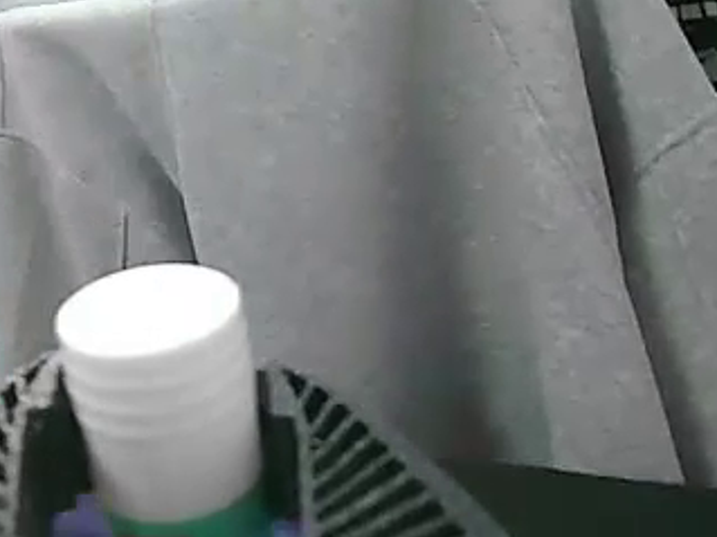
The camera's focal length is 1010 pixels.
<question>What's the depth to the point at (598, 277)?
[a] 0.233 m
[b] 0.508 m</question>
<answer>[b] 0.508 m</answer>
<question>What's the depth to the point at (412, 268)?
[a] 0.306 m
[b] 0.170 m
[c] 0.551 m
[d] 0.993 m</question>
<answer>[c] 0.551 m</answer>
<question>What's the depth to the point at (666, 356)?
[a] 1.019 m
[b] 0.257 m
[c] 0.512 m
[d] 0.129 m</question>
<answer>[c] 0.512 m</answer>
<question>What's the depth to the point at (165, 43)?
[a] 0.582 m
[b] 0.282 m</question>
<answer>[a] 0.582 m</answer>
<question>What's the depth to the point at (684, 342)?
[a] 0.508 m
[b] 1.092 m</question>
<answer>[a] 0.508 m</answer>
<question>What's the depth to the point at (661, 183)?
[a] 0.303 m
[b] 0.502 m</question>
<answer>[b] 0.502 m</answer>
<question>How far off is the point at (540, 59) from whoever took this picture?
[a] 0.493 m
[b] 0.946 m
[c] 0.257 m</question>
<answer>[a] 0.493 m</answer>
